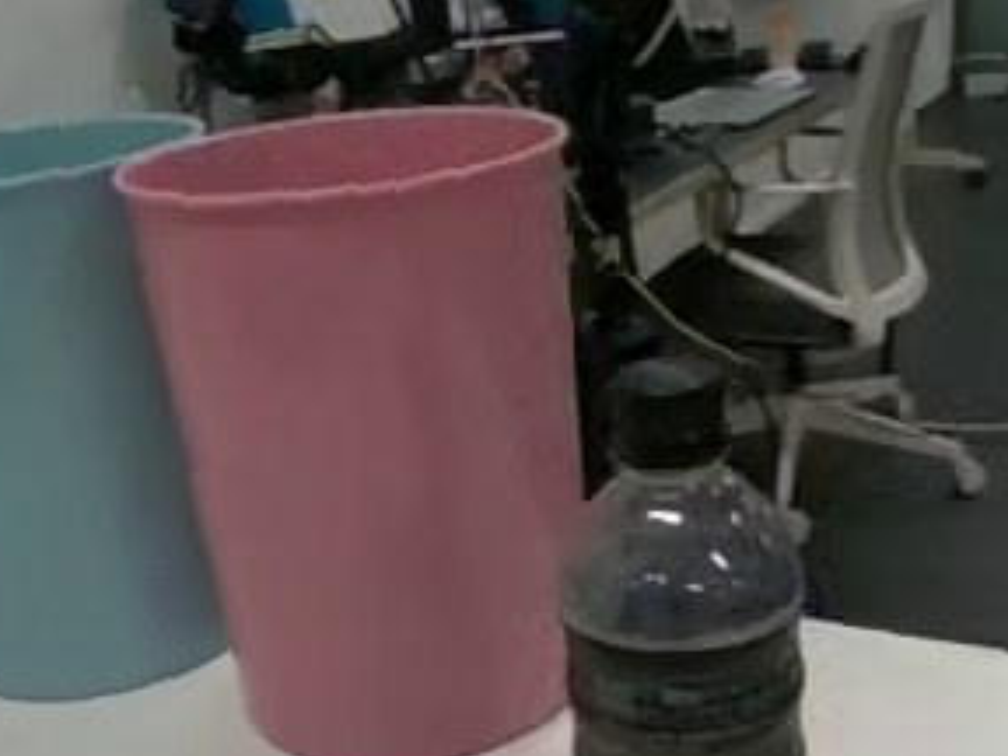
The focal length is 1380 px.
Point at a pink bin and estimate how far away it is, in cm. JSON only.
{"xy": [372, 414], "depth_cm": 46.0}
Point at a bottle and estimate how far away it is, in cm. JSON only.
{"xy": [680, 684], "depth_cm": 36.1}
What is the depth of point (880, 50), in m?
2.208
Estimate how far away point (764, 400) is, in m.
2.715
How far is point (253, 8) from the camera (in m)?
2.079
